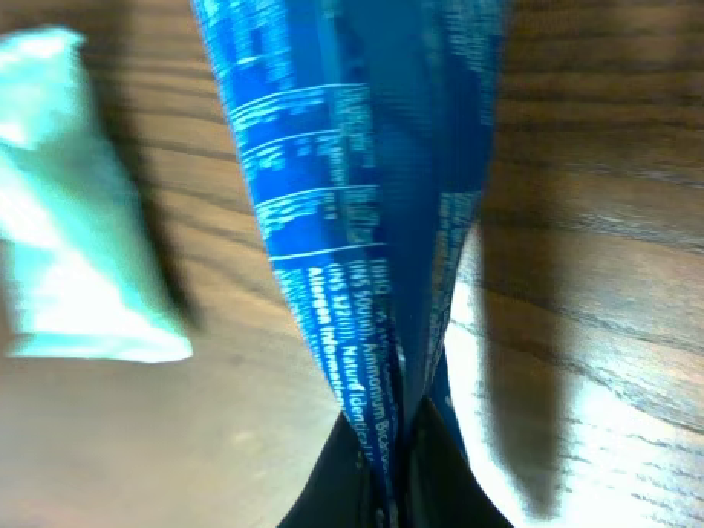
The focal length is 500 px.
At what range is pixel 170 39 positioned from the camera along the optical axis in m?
0.172

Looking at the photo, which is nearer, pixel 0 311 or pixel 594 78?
pixel 594 78

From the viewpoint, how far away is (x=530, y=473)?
149 mm

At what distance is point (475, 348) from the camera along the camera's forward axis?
14.7 cm

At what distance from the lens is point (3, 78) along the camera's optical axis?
16.8cm

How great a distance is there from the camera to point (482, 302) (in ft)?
0.464

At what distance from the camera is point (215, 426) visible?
222 mm

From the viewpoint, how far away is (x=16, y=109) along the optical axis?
16.6 centimetres

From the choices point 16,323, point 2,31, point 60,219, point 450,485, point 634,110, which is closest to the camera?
point 450,485

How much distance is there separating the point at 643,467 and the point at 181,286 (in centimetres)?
17.3

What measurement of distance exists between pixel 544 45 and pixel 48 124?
6.21 inches

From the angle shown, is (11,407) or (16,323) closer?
(16,323)

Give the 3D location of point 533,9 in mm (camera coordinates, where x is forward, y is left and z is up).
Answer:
(114, -43, 60)

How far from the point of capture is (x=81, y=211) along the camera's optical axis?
0.179 metres

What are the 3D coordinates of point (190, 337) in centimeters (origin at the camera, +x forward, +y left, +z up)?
(21.3, 6.7, -3.1)

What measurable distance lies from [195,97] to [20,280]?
10.9cm

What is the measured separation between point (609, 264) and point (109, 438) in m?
0.263

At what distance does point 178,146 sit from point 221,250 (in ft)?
0.135

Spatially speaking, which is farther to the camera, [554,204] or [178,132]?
[178,132]

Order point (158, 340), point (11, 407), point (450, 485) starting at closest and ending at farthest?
point (450, 485) → point (158, 340) → point (11, 407)

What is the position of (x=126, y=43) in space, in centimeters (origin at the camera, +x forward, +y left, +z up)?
(18.4, 8.2, 8.0)

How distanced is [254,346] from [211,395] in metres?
0.040

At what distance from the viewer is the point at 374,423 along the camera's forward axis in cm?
7.1
